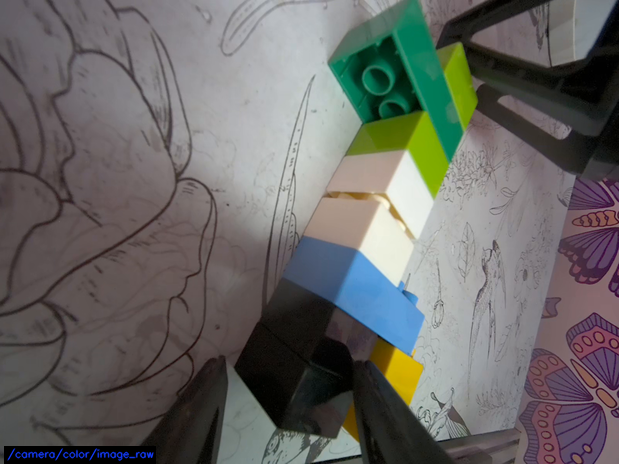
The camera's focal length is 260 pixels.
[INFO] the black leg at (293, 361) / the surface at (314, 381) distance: 0.9cm
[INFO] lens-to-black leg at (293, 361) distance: 8.9cm
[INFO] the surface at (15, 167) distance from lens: 5.6cm
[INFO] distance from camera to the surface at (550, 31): 29.7cm
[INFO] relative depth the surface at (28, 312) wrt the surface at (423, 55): -3.7cm
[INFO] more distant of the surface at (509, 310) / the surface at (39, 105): The surface at (509, 310)
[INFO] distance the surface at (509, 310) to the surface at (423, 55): 36.1cm
